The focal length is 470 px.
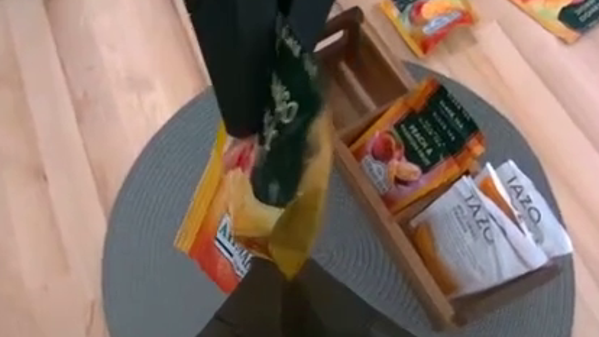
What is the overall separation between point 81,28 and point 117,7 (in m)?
0.04

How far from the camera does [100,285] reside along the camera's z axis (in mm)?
389

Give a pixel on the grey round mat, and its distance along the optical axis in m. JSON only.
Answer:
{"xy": [139, 268], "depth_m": 0.390}

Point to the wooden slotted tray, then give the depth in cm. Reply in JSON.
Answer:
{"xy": [457, 303], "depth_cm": 32.4}

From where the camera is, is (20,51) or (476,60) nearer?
(476,60)

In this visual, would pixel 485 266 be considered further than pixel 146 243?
No

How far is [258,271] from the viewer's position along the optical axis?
9.4cm

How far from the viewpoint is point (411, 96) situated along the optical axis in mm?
357

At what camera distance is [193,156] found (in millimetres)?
423

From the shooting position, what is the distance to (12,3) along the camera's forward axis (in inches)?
20.30

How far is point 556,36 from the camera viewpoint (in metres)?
0.44

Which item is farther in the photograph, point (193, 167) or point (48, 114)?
point (48, 114)

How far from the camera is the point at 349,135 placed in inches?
14.67

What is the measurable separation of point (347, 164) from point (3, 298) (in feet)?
1.08

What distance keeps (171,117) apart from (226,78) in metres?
0.35

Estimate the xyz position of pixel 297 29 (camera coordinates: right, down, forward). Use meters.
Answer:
(-0.001, -0.031, 0.108)

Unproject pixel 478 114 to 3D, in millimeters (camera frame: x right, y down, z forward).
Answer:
(146, -44, 415)

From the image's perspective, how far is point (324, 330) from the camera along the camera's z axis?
7.1 cm

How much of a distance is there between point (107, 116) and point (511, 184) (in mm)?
356
